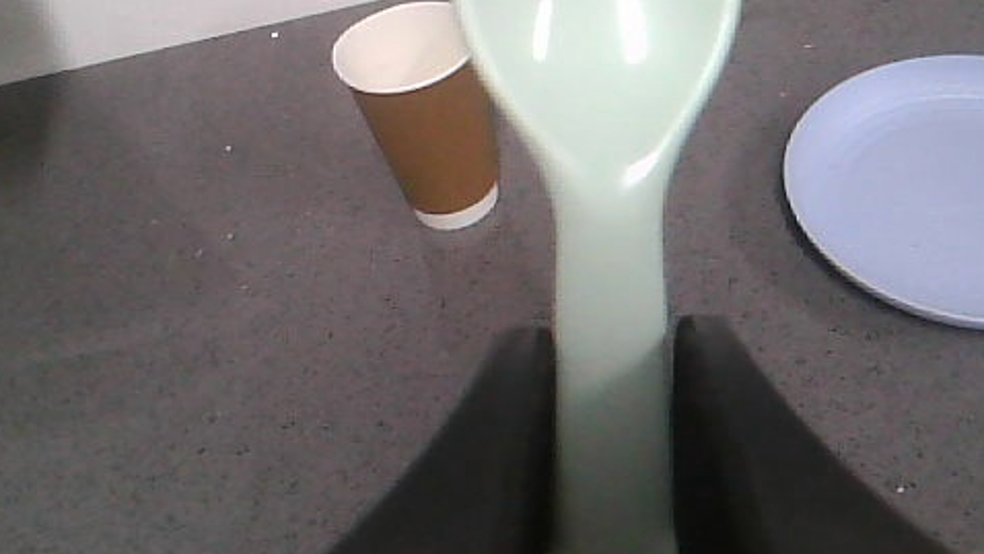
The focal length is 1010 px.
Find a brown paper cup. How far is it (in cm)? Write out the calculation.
Location: (404, 60)
Edge pixels: (382, 10), (465, 225)
Size in pixels = sqrt((465 - 382)**2 + (225 - 10)**2) = 230 px
Real size ~ 14.7 cm
Depth = focal length * real size / size in pixels = 1010 * 14.7 / 230 = 64.6 cm
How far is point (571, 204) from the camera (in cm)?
12.7
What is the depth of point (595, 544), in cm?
11.3
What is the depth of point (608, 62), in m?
0.144
